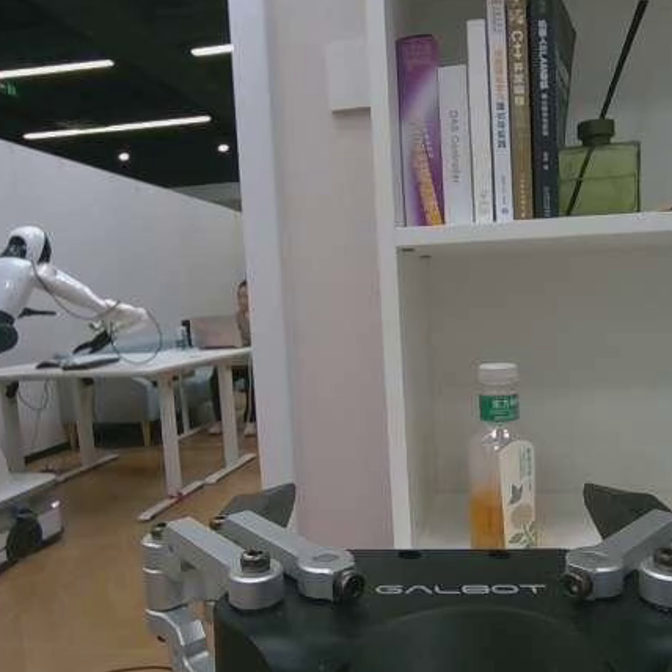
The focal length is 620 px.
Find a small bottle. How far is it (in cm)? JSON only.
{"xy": [503, 459], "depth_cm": 61.7}
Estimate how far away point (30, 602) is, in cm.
221.1
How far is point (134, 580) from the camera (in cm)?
229.2
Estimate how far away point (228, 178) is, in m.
6.37
